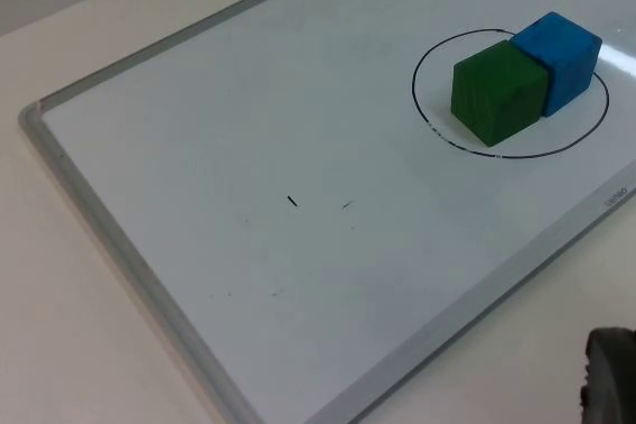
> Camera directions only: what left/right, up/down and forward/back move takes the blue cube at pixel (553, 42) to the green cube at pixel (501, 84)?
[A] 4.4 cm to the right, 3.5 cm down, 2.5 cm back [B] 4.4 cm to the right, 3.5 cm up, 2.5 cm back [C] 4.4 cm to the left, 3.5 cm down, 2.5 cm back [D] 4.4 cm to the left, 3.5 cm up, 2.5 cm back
C
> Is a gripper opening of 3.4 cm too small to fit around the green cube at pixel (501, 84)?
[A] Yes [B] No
A
